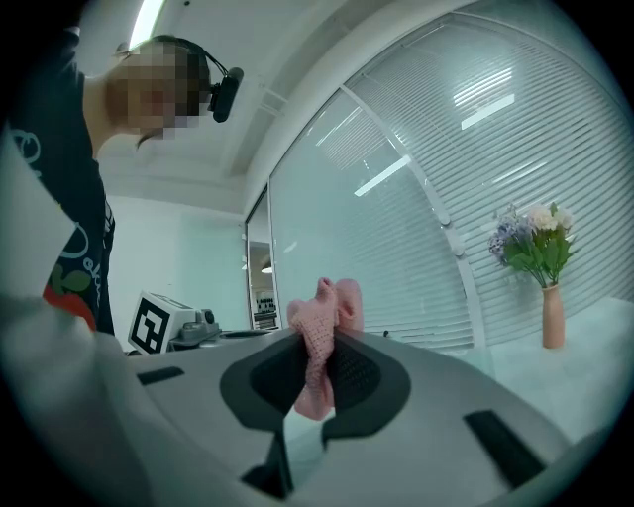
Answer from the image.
From the viewpoint of this photo, the point at (x=362, y=335) is eight centimetres away.
The camera depth at the cloth at (x=319, y=348) is nine centimetres.
The range from the camera to the point at (x=199, y=180) is one hundred eighty-nine centimetres.
The distance from the camera to the point at (x=214, y=266) is one hundred seventy-three centimetres.
Of the pair the point at (x=209, y=194) and the point at (x=409, y=331), the one farther out is the point at (x=209, y=194).
The distance between the lens and the point at (x=231, y=152) is one hundred ninety-five centimetres.
Measured from the camera, the point at (x=257, y=309) is one hundred ninety-four centimetres away.
